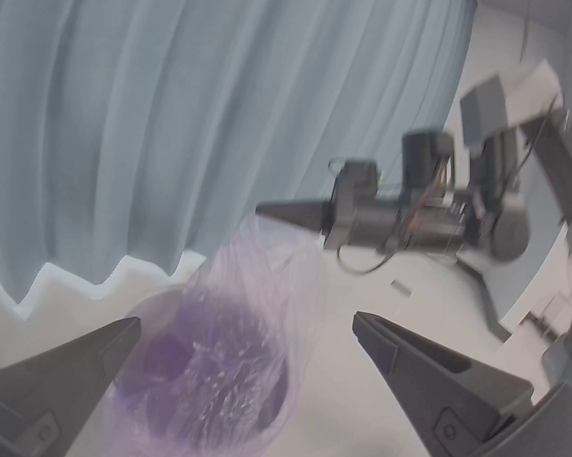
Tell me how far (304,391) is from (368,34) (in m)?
1.087

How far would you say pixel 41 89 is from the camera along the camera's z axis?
0.637 ft

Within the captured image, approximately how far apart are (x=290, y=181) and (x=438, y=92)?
1508 mm

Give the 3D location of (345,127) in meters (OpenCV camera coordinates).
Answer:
(0.231, -0.371, 0.811)

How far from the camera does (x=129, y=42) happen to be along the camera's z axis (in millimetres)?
221

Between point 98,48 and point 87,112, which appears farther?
point 87,112

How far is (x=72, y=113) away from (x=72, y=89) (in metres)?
0.041

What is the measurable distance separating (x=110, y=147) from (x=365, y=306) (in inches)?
38.41

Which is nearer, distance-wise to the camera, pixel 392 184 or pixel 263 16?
pixel 263 16

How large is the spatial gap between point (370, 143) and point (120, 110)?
101.2 centimetres

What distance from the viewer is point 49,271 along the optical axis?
1.234 ft

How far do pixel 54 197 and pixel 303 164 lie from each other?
67.2 cm

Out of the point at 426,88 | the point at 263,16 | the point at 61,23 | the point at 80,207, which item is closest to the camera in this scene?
the point at 61,23

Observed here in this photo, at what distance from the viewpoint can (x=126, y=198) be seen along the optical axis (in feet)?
1.386

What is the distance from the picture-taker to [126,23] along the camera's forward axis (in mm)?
204

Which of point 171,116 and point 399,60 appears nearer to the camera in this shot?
point 171,116

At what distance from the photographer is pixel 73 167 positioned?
0.287m

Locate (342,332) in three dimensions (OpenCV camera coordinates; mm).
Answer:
(189, 335, 723)

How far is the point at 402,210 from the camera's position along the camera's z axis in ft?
0.671

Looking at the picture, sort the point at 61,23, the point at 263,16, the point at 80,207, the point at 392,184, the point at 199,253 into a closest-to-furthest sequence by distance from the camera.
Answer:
1. the point at 61,23
2. the point at 80,207
3. the point at 263,16
4. the point at 199,253
5. the point at 392,184

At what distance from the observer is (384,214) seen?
0.204 m

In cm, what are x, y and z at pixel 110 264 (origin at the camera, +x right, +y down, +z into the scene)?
(-42.0, 10.0, 45.5)

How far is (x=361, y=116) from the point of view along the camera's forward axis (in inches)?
33.24
